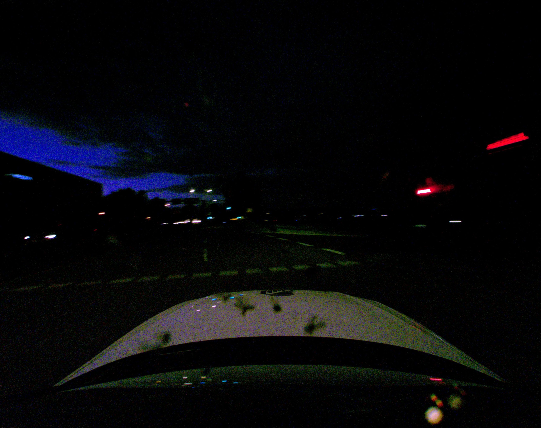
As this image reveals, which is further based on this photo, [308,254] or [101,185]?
[101,185]

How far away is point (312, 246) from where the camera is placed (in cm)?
976

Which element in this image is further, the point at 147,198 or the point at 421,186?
the point at 147,198

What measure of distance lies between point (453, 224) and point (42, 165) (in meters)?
74.5

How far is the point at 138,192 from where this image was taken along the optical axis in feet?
221

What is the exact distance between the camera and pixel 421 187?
40.5ft

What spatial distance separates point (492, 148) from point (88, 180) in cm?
8576

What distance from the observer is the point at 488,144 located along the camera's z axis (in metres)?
4.10

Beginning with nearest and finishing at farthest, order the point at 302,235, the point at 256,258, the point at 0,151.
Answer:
the point at 256,258 → the point at 302,235 → the point at 0,151

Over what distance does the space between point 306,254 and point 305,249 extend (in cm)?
115

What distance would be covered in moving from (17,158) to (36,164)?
4.50m

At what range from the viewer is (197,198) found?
185 ft

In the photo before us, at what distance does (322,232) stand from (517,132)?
469 inches

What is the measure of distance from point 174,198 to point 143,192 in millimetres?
20476

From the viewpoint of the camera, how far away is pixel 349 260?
638 cm

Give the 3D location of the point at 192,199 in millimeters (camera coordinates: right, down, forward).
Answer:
(-22301, -3465, 55051)

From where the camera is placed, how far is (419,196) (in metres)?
12.1

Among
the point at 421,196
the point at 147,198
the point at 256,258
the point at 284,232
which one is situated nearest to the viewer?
the point at 256,258

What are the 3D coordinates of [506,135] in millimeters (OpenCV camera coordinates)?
(4523, -1482, 3946)

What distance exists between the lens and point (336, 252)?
7.65 metres

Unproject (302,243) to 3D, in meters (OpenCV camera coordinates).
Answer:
(1.49, 1.63, 10.74)

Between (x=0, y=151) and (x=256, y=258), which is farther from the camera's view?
(x=0, y=151)

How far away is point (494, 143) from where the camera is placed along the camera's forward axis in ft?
13.7
